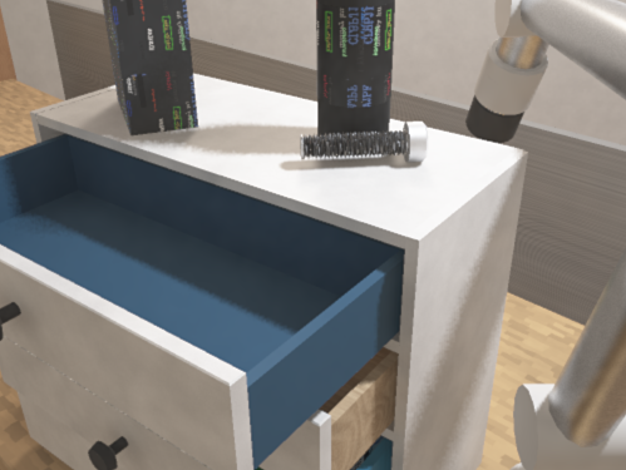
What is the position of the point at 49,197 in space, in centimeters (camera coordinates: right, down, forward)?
(-25.6, -3.7, 67.6)

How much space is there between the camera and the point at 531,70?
81.2 cm

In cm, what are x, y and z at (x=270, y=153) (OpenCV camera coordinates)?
(-3.5, -6.6, 56.4)

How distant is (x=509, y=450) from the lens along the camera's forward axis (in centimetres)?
74.5

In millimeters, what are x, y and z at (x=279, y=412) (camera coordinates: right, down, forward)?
(-19, 100, 391)

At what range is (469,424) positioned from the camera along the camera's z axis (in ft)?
2.144

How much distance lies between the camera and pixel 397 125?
0.616m

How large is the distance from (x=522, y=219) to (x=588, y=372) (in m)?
0.651

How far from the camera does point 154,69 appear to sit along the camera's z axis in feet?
1.911

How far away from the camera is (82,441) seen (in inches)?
26.40

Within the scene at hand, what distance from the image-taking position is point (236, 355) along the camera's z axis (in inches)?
18.51

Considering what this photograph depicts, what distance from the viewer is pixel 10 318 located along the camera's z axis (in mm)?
455

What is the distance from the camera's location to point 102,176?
26.15 inches
